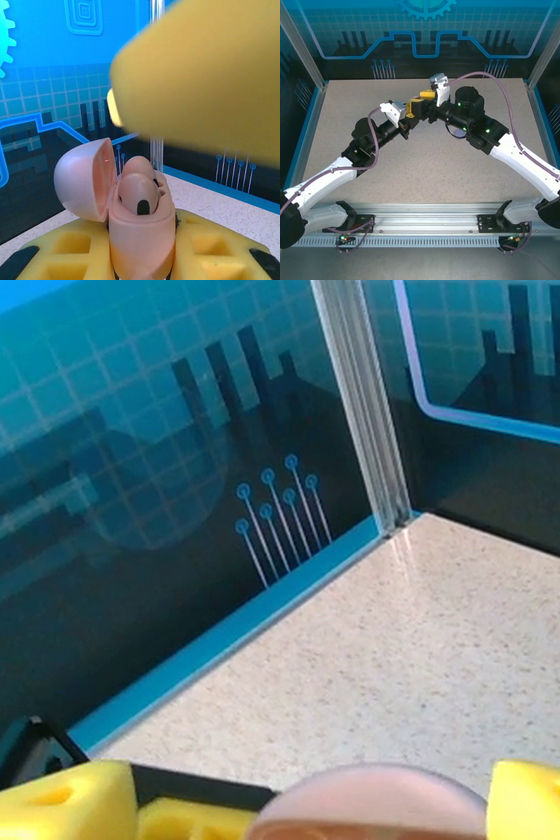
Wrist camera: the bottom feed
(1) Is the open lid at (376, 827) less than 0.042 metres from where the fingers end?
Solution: yes
